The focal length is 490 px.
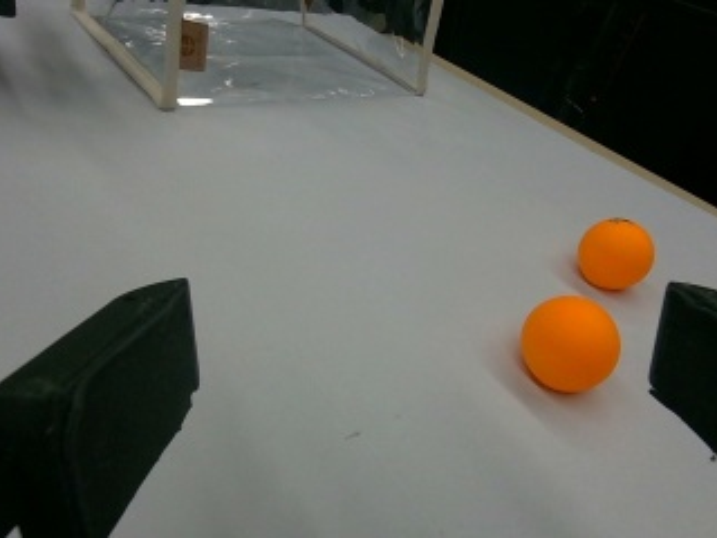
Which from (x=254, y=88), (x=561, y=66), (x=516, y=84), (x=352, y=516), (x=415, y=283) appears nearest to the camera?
(x=352, y=516)

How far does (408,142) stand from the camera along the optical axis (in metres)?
0.379

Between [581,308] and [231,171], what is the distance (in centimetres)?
20.8

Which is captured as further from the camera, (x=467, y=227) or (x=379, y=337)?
(x=467, y=227)

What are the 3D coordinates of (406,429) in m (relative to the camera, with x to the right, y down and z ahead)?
(0.018, 0.059, 0.180)

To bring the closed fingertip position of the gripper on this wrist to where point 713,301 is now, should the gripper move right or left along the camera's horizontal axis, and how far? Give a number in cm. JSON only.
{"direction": "right", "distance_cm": 4.5}

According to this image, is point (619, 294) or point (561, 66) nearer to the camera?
point (619, 294)

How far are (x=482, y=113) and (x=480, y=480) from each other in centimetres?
38.2

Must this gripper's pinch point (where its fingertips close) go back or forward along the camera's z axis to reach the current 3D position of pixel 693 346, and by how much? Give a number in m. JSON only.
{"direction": "back", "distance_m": 0.032}

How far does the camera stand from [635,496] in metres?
0.175

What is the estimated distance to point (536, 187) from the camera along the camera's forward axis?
36.3cm

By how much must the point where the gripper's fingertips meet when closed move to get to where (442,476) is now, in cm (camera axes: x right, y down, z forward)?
(1.5, 6.6, 5.6)

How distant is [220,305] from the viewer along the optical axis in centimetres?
21.0

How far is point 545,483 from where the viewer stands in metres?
0.173

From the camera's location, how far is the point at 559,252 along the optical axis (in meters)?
0.297

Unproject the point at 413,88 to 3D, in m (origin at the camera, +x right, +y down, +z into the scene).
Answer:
(0.054, -0.176, 0.472)

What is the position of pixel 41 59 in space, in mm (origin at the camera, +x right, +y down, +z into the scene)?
(-229, -152, 361)

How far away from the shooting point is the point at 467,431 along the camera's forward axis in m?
0.184

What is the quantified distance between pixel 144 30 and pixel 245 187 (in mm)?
252

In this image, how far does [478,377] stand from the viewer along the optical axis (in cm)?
20.6

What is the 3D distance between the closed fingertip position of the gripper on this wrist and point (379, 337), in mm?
105

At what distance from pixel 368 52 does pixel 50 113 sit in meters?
0.311

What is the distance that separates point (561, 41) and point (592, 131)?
476 millimetres

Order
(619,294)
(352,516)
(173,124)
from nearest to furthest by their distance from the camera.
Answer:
(352,516)
(619,294)
(173,124)

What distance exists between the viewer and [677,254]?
32.4cm

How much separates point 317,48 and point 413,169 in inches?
9.95

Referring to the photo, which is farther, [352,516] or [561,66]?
[561,66]
